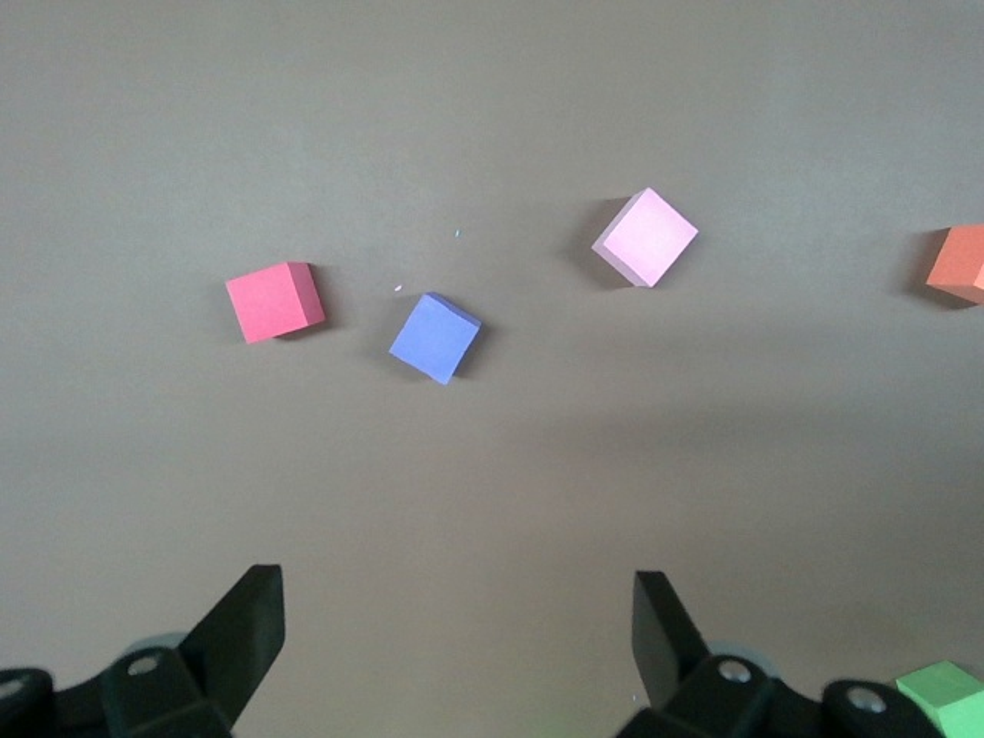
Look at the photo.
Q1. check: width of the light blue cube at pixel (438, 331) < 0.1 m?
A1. yes

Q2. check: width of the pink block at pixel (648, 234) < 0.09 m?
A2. yes

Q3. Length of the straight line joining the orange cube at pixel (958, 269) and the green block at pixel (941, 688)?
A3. 43.8 cm

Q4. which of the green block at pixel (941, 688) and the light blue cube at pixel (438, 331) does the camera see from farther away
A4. the green block

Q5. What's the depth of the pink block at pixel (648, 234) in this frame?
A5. 52.5 cm

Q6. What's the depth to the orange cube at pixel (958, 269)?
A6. 55.6 cm

